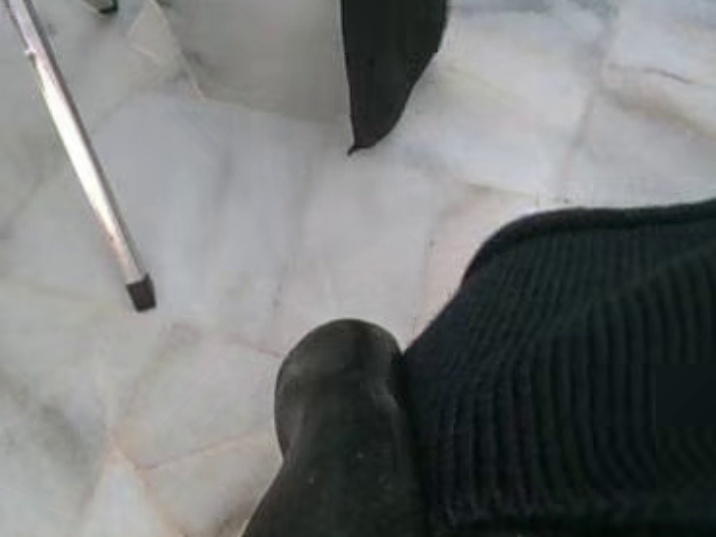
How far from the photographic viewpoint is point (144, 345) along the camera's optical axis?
0.79 meters

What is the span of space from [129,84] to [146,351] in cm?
35.4

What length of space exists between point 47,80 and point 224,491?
1.342ft

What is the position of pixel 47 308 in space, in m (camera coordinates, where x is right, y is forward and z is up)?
(-0.327, 0.822, -0.043)

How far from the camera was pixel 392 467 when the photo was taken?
0.199 feet

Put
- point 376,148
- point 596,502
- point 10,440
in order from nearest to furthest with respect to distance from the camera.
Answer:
point 596,502
point 10,440
point 376,148

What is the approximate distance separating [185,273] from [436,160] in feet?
0.98

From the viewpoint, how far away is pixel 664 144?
86.5 cm

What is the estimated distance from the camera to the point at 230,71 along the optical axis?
95.7 centimetres

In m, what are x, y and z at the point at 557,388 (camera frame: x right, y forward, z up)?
(0.017, 0.065, -0.010)

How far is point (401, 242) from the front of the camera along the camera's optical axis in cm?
83.2

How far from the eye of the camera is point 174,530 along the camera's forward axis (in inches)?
27.79

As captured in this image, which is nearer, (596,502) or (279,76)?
(596,502)

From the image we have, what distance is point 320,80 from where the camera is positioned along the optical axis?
94.1 centimetres

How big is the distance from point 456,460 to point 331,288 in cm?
74.8

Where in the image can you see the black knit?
[715,432]

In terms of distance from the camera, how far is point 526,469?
0.06m

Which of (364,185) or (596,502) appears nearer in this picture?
(596,502)
